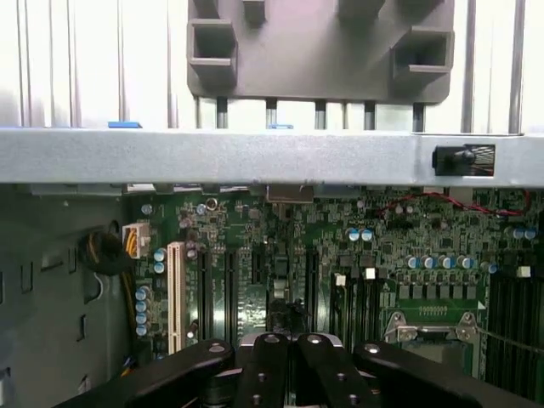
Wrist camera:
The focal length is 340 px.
### How far back from the lens is the spot at (404, 15) (mm)? Roughly is fine. Return JSON.
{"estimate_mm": 260}

### Please report the distance between the lens and the spot at (67, 338). Measure in mm. Roughly is fine. Return JSON.
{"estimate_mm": 186}

### In terms of depth, which comes first from the camera: the spot at (479, 229) or the spot at (381, 175)? Return JSON.
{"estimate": "spot at (381, 175)"}

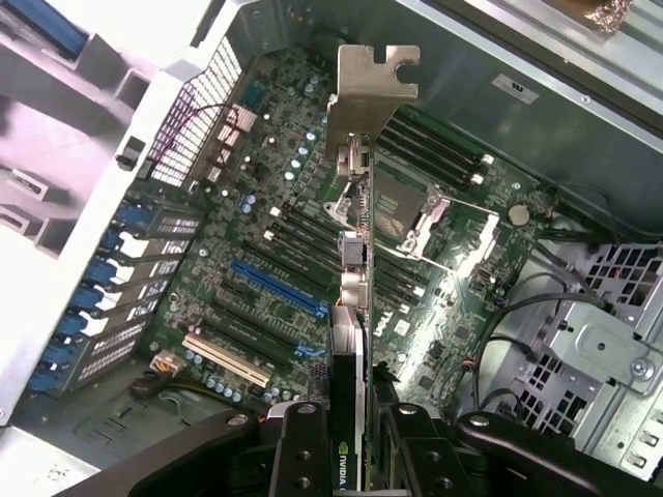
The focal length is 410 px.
### How far back from the lens is the spot at (242, 126) (mm)? Roughly is fine. Return JSON.
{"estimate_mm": 346}

### Please report the distance between the lens and the spot at (430, 360). Measure in mm. Roughly is fine. Return JSON.
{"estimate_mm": 386}

### In terms of depth, which comes first from the camera: the spot at (560, 129) or the spot at (221, 305)? Return JSON.
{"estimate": "spot at (560, 129)"}

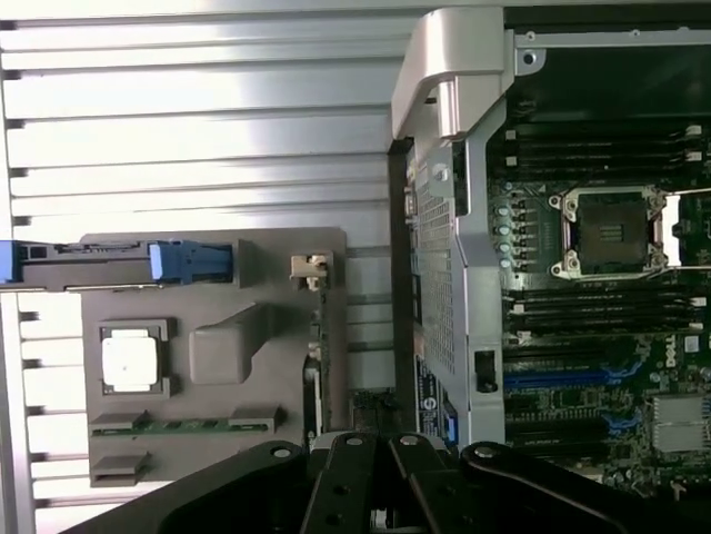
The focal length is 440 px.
### How far back from the lens is the spot at (143, 159) (mm)? Roughly is fine. Return JSON.
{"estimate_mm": 364}

### Please report the distance between the lens and the spot at (278, 267). Measure in mm. Roughly is fine. Return JSON.
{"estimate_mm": 363}

